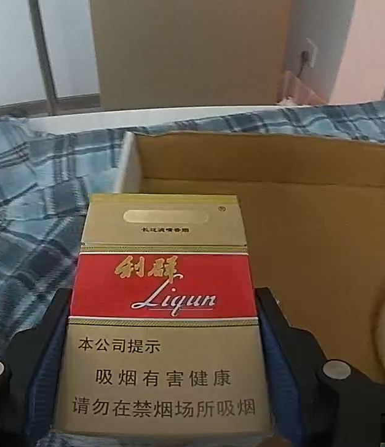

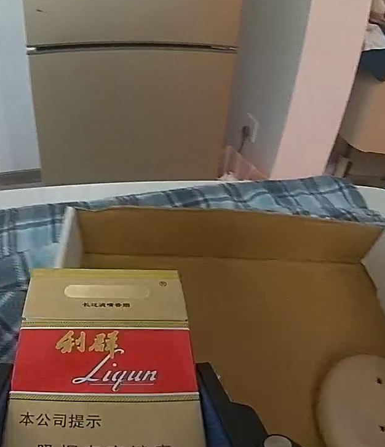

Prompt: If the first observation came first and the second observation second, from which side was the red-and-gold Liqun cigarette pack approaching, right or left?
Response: right

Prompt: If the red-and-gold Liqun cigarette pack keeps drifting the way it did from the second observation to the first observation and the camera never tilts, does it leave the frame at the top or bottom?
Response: top

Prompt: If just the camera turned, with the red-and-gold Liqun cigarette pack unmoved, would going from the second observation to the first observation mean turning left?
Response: yes

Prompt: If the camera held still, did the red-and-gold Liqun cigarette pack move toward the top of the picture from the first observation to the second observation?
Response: no

